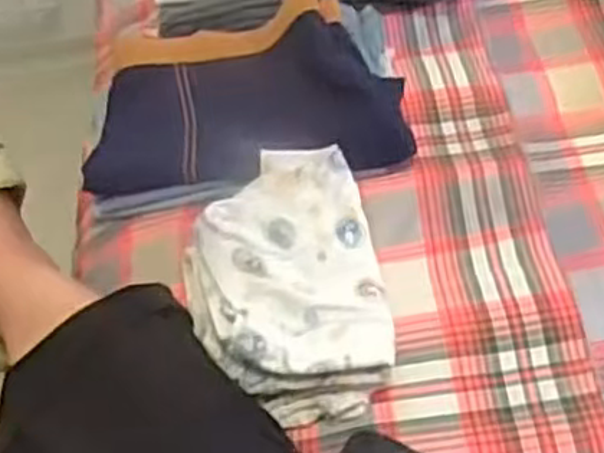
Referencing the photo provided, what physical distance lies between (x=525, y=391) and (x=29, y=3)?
1.044m

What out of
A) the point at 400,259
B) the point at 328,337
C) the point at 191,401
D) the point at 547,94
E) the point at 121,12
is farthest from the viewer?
the point at 121,12

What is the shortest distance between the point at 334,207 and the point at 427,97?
0.486 ft

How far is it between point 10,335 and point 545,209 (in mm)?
370

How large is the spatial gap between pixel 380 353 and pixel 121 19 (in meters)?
0.439

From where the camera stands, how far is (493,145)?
64.6 cm

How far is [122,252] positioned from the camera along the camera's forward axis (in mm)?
640

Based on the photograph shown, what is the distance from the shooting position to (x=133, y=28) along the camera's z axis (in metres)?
0.796

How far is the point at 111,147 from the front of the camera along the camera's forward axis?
674mm

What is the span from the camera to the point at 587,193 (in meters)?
0.602

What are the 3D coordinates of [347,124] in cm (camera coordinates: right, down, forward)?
(3.3, -7.4, 64.7)

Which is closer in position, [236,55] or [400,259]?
[400,259]

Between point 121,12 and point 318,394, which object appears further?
point 121,12

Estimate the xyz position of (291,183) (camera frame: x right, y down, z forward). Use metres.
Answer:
(-0.007, -0.029, 0.602)

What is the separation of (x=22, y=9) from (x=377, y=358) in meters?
1.008

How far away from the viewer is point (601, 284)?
1.825ft

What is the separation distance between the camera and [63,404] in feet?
1.623

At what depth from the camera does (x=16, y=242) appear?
652 millimetres

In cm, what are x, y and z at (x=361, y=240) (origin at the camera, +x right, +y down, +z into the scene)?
(3.9, 0.9, 57.8)

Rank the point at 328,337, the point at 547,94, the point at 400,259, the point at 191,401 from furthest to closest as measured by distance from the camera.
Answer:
the point at 547,94
the point at 400,259
the point at 328,337
the point at 191,401

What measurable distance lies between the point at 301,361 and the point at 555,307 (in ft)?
0.543

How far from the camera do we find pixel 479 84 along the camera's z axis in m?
0.691
